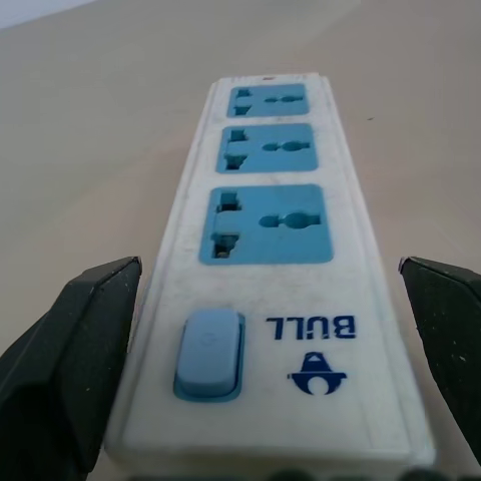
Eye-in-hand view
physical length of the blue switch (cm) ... 1.8
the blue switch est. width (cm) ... 1.1
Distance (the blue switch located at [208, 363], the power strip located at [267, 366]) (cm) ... 1.1
